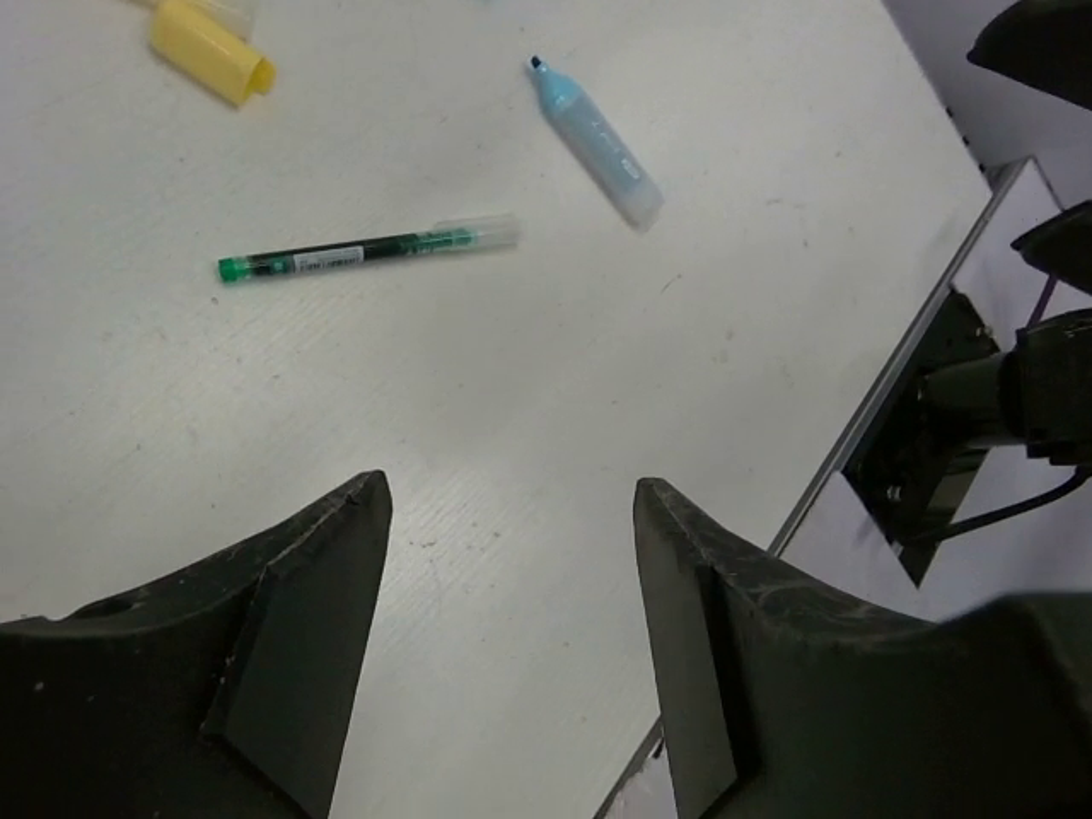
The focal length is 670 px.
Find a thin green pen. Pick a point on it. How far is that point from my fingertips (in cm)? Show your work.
Where the fingertips would meet: pixel (509, 491), depth ~ 14.9 cm
Thin green pen: pixel (495, 231), depth ~ 33.5 cm
Ahead = object depth - fingertip depth = 33.5 - 14.9 = 18.6 cm
Right of the fingertips ~ -1.3 cm
Down from the fingertips ~ -10.9 cm
Straight-line distance = sqrt(ahead**2 + right**2 + down**2) = sqrt(18.6**2 + (-1.3)**2 + (-10.9)**2) = 21.6 cm
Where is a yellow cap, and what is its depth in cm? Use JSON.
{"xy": [188, 38], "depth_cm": 26.1}
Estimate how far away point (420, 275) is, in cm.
31.4
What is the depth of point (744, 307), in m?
0.409
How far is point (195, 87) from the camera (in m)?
0.276
